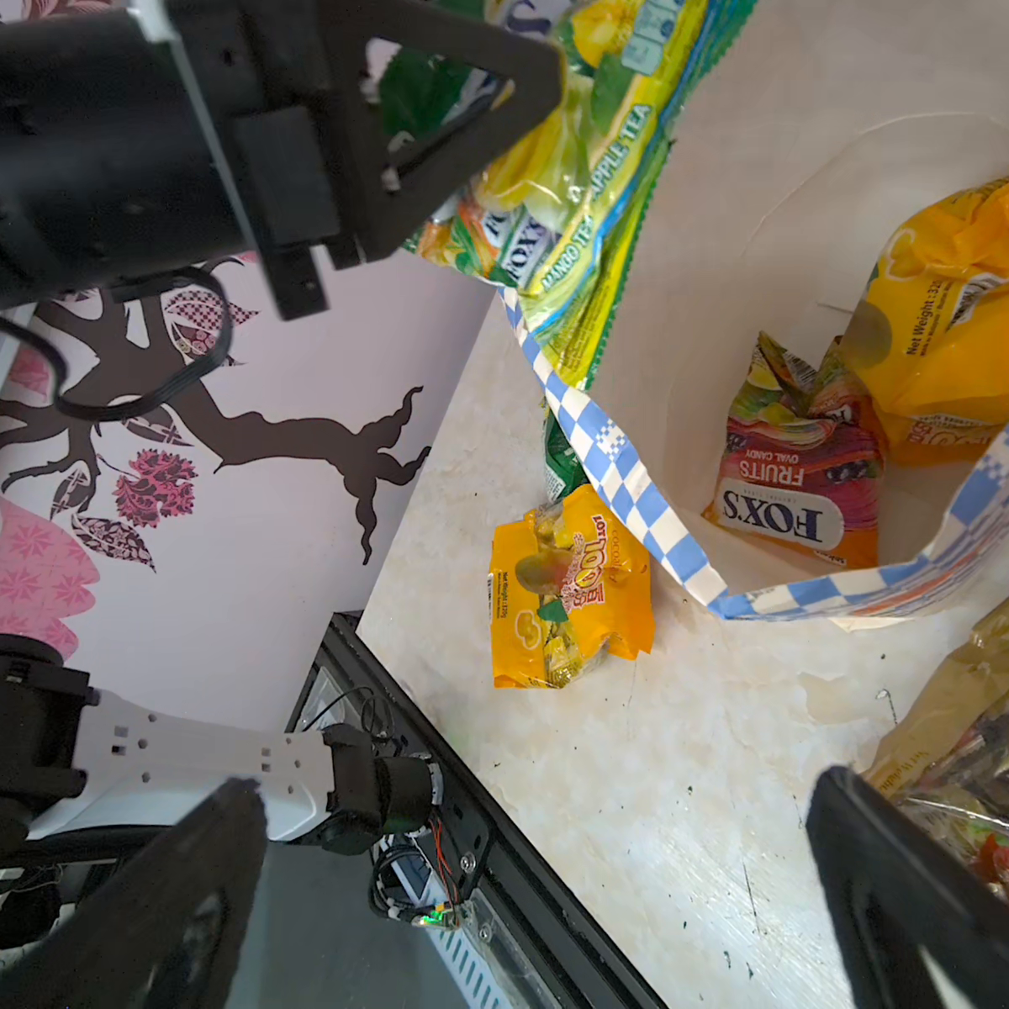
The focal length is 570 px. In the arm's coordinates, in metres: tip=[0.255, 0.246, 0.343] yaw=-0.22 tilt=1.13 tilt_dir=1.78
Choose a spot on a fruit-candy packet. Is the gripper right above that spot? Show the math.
Fruit-candy packet: pixel (567, 583)
Where the gripper would land: (940, 820)
Offset right in the image ≈ -0.198 m
Offset up in the image ≈ 0.153 m
Image right, in the arm's axes = (cos(yaw), sin(yaw)) = (cos(-0.22), sin(-0.22)) = (0.976, -0.218)
Image up, in the arm's axes = (-sin(yaw), cos(yaw)) = (0.218, 0.976)
Move = offset right · image right + offset up · image up = -0.198 · (0.976, -0.218) + 0.153 · (0.218, 0.976) = (-0.160, 0.192) m
Goal = tip + move = (0.255, 0.246) + (-0.160, 0.192) = (0.095, 0.438) m
Distance to move = √((-0.160)² + 0.192²) = 0.250 m
Lined up (within 0.02 m)? 0.250 ≥ 0.02, so no
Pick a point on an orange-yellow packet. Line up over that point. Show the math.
Orange-yellow packet: pixel (998, 271)
Where the gripper would land: (940, 820)
Offset right in the image ≈ 0.111 m
Offset up in the image ≈ 0.225 m
Image right, in the arm's axes = (cos(yaw), sin(yaw)) = (cos(-0.22), sin(-0.22)) = (0.976, -0.218)
Image up, in the arm's axes = (-sin(yaw), cos(yaw)) = (0.218, 0.976)
Move = offset right · image right + offset up · image up = 0.111 · (0.976, -0.218) + 0.225 · (0.218, 0.976) = (0.157, 0.195) m
Goal = tip + move = (0.255, 0.246) + (0.157, 0.195) = (0.412, 0.441) m
Distance to move = √(0.157² + 0.195²) = 0.250 m
Lined up already (within 0.02 m)? 0.250 ≥ 0.02, so no
